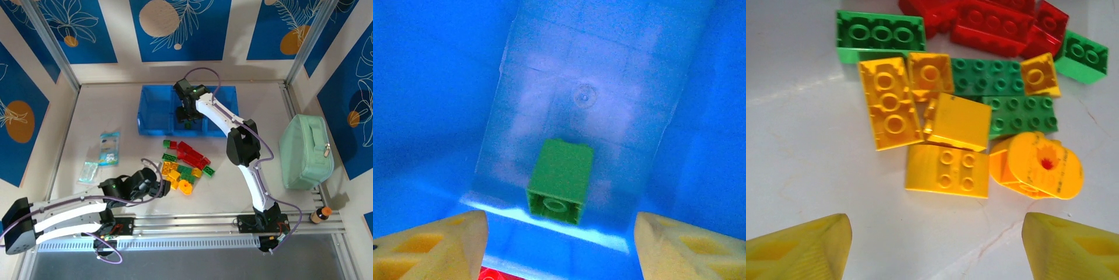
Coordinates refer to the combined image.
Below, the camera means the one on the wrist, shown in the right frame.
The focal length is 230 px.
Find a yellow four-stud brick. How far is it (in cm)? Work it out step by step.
Location: (946, 169)
Edge pixels: (906, 165), (988, 174)
Size in the image = sqrt((988 - 906)^2 + (174 - 165)^2) = 82 px
True size ≈ 6.0 cm
Distance from the camera = focal length * true size / size in the image = 230 * 6.0 / 82 = 16.8 cm
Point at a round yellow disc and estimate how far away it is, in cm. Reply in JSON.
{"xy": [1040, 166], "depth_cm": 16.1}
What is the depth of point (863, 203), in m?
0.16
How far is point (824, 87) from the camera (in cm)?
17.0
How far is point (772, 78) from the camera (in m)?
0.16
